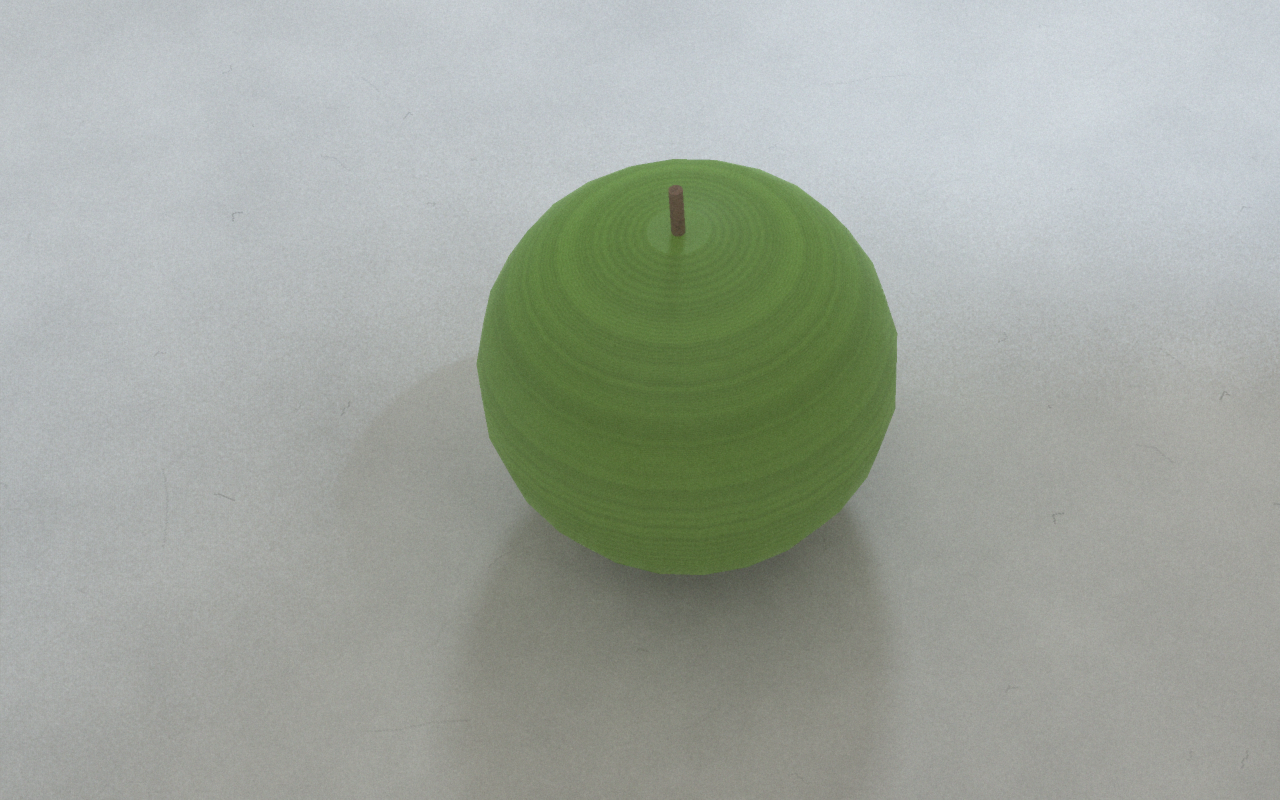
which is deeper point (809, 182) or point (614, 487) Point (809, 182).
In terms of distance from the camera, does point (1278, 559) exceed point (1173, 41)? No.
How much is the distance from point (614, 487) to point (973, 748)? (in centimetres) 8 cm.
